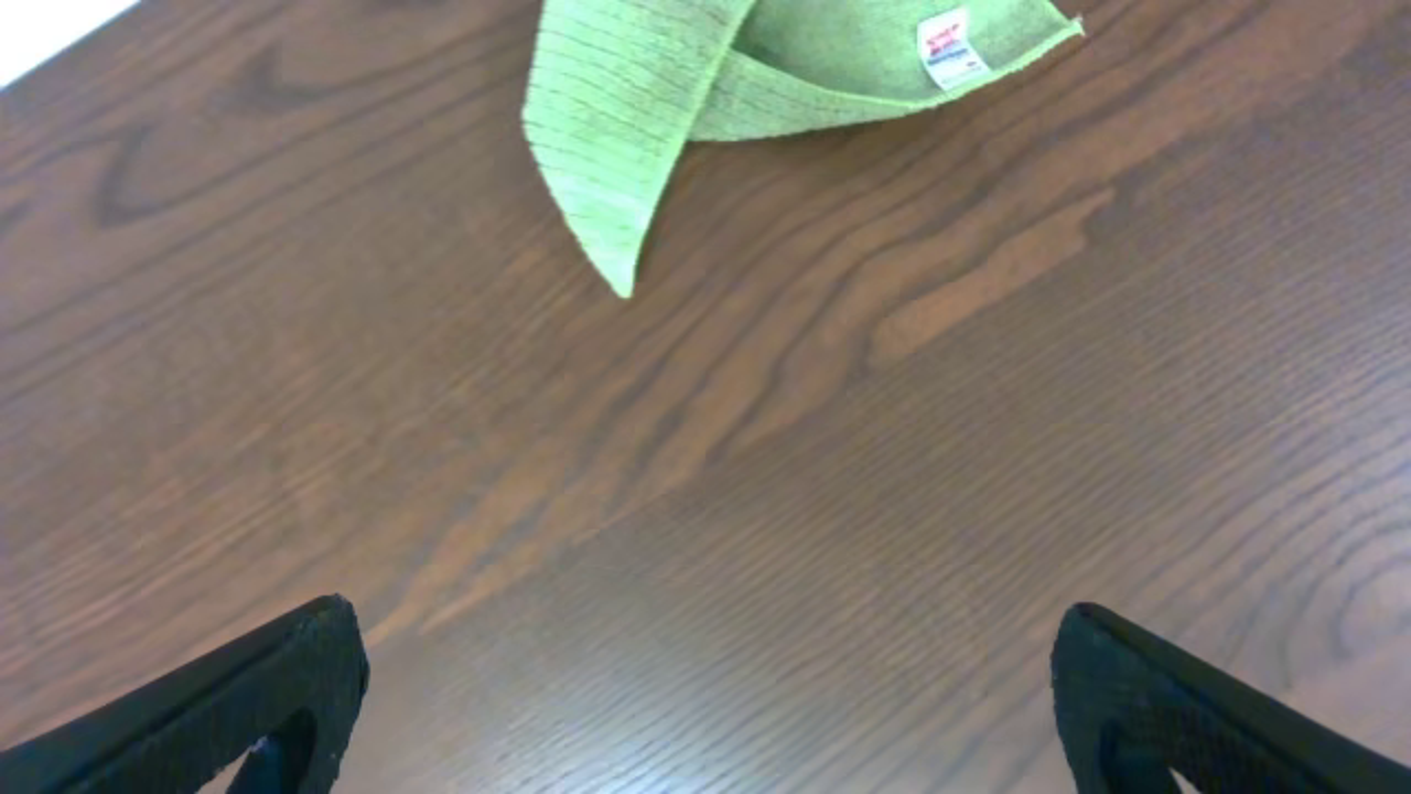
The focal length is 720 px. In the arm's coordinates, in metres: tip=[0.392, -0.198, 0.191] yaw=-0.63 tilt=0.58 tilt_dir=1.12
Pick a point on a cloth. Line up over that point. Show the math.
Cloth: at (664, 73)
Going straight down, the gripper lands at: (758, 549)
Error right in the image: about -0.036 m
Error up in the image: about 0.193 m
Image right, in the arm's axes = (cos(yaw), sin(yaw)) = (cos(-0.63), sin(-0.63)) = (0.808, -0.589)
Image up, in the arm's axes = (-sin(yaw), cos(yaw)) = (0.589, 0.808)
Move = error right * image right + error up * image up = -0.036 * (0.808, -0.589) + 0.193 * (0.589, 0.808) = (0.085, 0.177) m
Target = tip + move = (0.392, -0.198) + (0.085, 0.177) = (0.477, -0.021) m
Length of the move = sqrt(0.085^2 + 0.177^2) = 0.196 m
Already lined up (within 0.02 m)? 0.196 >= 0.02, so no
